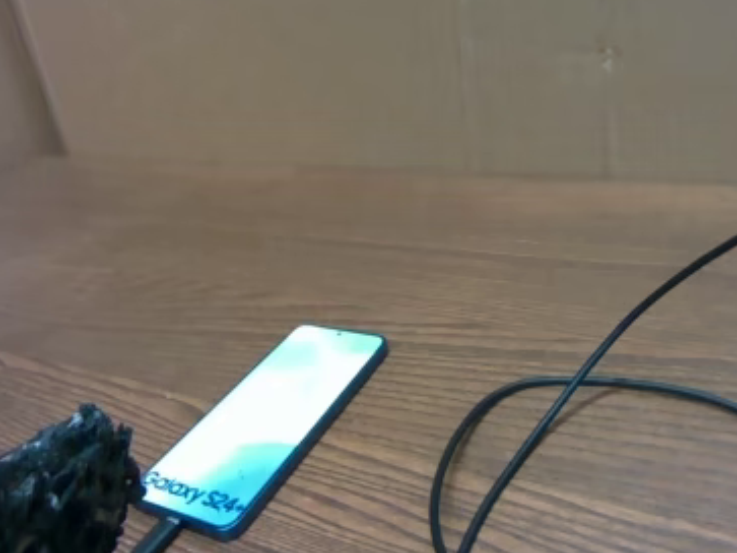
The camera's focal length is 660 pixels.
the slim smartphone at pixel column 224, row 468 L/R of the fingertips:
left
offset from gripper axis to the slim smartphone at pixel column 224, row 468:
124 mm left / 200 mm down
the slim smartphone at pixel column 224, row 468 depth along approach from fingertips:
187 mm
